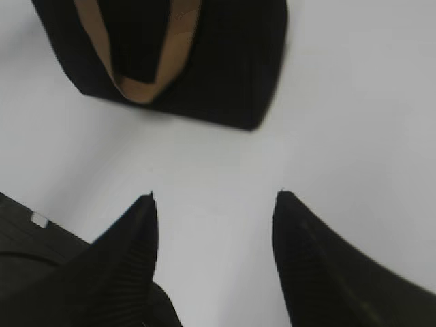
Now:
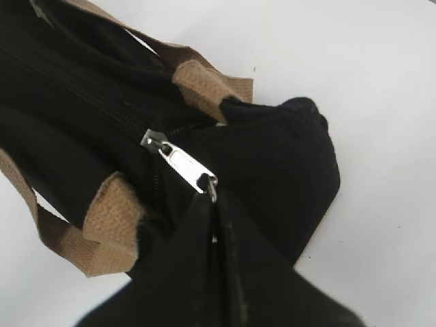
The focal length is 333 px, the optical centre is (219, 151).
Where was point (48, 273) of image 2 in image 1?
[113, 152]
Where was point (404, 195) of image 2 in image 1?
[347, 41]
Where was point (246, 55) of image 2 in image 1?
out of view
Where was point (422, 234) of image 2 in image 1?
[364, 55]
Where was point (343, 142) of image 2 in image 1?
[303, 25]
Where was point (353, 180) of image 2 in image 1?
[315, 42]
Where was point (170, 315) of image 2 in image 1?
on the gripper
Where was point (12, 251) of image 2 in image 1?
[74, 149]
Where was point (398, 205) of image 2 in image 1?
[346, 46]
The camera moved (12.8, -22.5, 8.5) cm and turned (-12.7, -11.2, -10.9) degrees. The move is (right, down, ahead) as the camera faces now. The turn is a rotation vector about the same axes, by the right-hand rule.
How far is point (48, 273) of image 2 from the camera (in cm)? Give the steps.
Same point in image 1: (113, 152)
Lens distortion: small
With the camera's turn undone = (113, 152) rotated by (12.7, 11.2, 10.9) degrees = (188, 65)
Disparity in y = 65 - 273 = -208 px
Pixels from centre = 65 - 151 = -86 px
Depth = (focal length * move down - pixels from centre * move ahead) / disparity = (333 * (-22.5) - (-86) * 8.5) / (-208) = (-7492.5 - (-731)) / (-208) = -6761.5 / (-208) = 32.5 cm
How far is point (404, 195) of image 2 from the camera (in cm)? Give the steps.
Same point in image 1: (347, 41)
Lens distortion: small
With the camera's turn undone = (347, 41) rotated by (12.7, 11.2, 10.9) degrees = (480, -27)
Disparity in y = -27 - 195 = -222 px
Pixels from centre = -27 - 151 = -178 px
Depth = (focal length * move down - pixels from centre * move ahead) / disparity = (333 * (-22.5) - (-178) * 8.5) / (-222) = (-7492.5 - (-1513)) / (-222) = -5979.5 / (-222) = 26.9 cm
